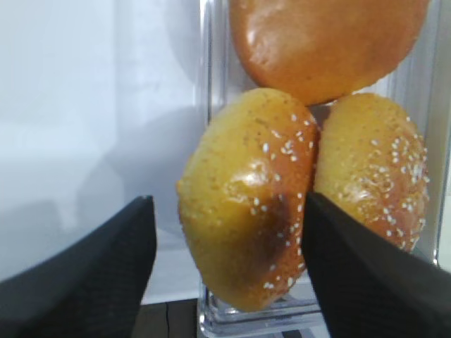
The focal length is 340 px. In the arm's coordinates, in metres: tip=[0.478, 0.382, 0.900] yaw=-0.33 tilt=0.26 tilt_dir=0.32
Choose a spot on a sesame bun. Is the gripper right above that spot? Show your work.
Sesame bun: pixel (246, 198)
Going straight down, the gripper lands at: (229, 233)
Gap right in the image ≈ 0.006 m
Gap up in the image ≈ 0.013 m
Image right, in the arm's axes = (cos(yaw), sin(yaw)) = (cos(-0.33), sin(-0.33)) = (0.946, -0.324)
Image up, in the arm's axes = (-sin(yaw), cos(yaw)) = (0.324, 0.946)
Move = gap right × image right + gap up × image up = 0.006 × (0.946, -0.324) + 0.013 × (0.324, 0.946) = (0.010, 0.010) m
Goal = tip + move = (0.478, 0.382) + (0.010, 0.010) = (0.488, 0.392) m
Length of the move = √(0.010² + 0.010²) = 0.014 m
Lined up (within 0.02 m)? 0.014 < 0.02, so yes
